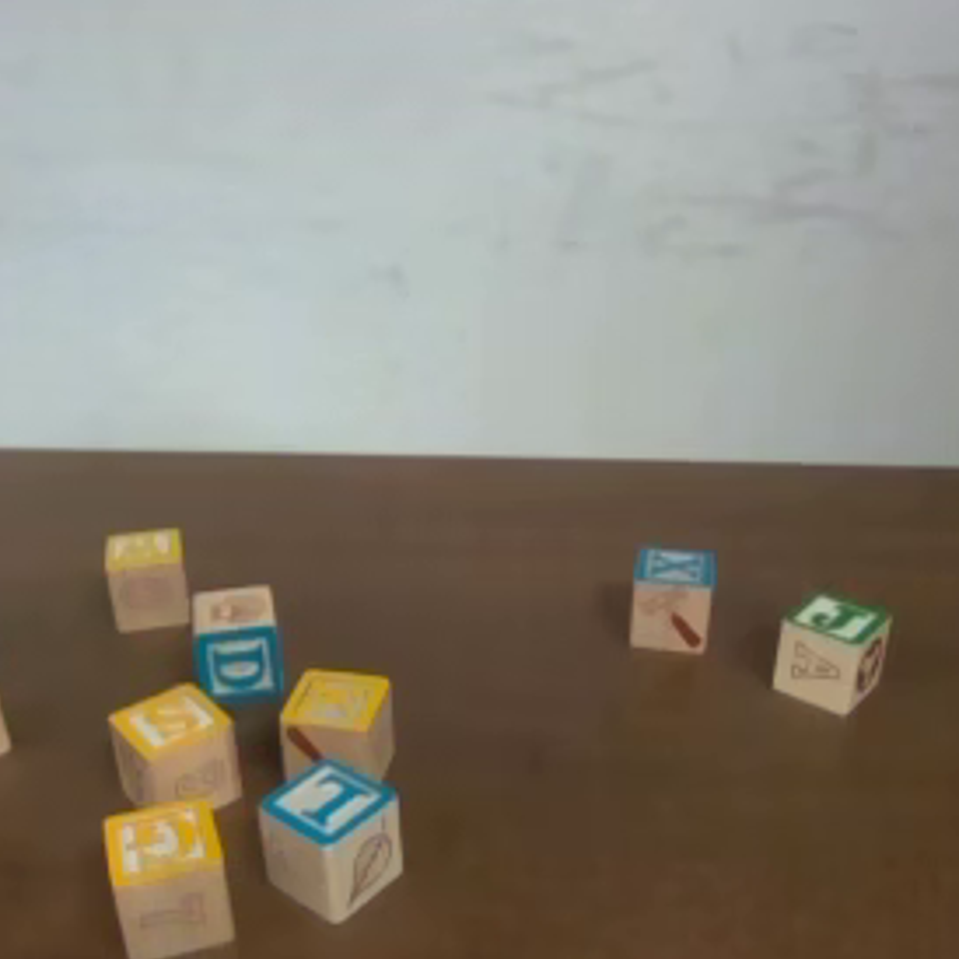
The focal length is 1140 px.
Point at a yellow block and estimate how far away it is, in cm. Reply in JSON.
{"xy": [166, 848], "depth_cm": 31.6}
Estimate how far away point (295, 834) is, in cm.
32.3
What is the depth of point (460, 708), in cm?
42.6
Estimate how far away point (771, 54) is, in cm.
51.8
